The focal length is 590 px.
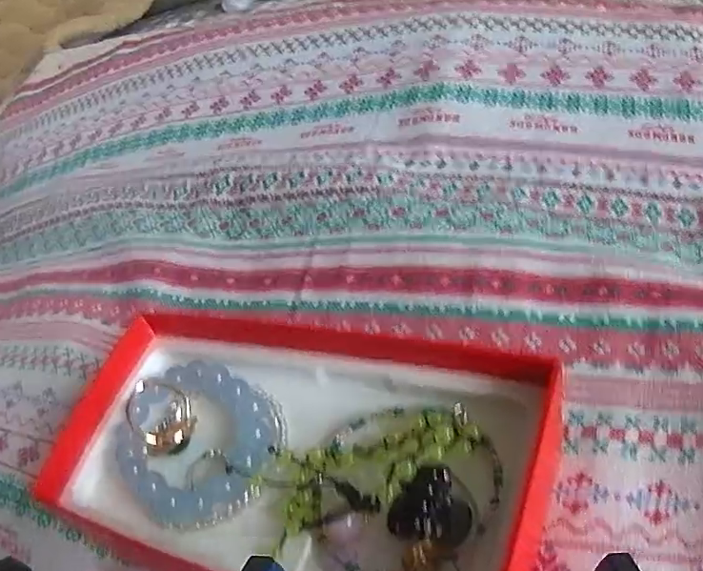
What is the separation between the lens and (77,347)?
31.1 centimetres

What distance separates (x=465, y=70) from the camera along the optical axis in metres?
0.38

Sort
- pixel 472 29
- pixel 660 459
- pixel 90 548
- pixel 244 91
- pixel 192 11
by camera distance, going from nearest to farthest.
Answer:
pixel 660 459 < pixel 90 548 < pixel 472 29 < pixel 244 91 < pixel 192 11

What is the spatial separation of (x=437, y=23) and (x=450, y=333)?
27.1cm

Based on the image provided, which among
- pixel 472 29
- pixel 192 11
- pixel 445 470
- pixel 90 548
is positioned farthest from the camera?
pixel 192 11

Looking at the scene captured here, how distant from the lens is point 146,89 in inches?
20.18

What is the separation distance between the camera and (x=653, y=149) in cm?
30.8

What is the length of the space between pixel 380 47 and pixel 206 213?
18.4cm

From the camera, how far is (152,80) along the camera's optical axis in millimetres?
513

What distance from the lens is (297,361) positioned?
21.7cm

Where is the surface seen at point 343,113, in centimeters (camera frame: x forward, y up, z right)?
(40.2, 12.1, -0.8)

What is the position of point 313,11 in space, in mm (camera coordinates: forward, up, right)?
(480, 243, -40)

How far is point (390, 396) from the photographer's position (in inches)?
7.87

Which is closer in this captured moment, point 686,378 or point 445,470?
point 445,470

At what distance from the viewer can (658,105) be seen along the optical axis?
0.32 m

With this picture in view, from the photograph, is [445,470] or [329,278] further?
[329,278]

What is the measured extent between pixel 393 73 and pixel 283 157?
3.98 inches

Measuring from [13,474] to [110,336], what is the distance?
9.5cm

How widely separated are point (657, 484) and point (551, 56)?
0.974 ft

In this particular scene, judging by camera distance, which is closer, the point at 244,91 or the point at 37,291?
the point at 37,291

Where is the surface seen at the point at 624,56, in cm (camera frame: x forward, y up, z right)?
(34.8, 16.4, 17.4)

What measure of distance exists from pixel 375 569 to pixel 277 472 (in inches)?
1.98

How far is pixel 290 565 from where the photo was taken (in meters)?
0.17
